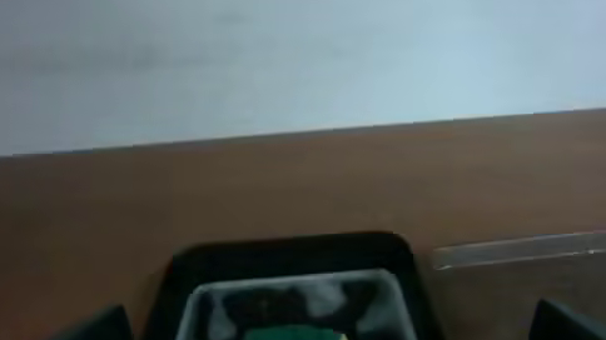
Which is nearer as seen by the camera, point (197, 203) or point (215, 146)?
point (197, 203)

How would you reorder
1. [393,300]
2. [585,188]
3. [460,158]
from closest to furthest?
[393,300] < [585,188] < [460,158]

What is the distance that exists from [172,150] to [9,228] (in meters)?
0.215

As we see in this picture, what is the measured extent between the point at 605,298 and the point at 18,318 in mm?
467

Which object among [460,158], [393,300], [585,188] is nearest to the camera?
[393,300]

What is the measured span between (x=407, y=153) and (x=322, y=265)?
26.2 centimetres

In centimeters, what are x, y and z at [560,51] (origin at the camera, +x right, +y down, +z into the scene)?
(39.6, -18.2, 59.7)

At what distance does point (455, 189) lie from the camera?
0.458 meters

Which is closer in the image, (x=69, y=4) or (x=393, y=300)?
(x=393, y=300)

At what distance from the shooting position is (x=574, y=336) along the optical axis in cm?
7.3

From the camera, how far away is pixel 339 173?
0.511 metres

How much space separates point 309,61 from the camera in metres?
0.593

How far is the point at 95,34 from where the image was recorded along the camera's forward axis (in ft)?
1.841

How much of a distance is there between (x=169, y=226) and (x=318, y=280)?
18.3cm

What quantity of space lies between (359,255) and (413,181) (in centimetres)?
17.2

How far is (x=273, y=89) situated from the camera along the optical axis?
0.610 meters

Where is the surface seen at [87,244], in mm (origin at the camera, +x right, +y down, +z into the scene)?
(-214, 74, 418)

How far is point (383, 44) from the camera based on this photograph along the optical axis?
23.05 inches

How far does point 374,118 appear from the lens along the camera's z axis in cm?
63.9

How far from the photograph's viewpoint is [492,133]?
1.932 ft

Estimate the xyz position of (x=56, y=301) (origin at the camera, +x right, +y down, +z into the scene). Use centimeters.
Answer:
(-20.3, 11.0, 34.8)

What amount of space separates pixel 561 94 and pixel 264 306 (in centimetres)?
59.5

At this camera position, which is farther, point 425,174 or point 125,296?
point 425,174
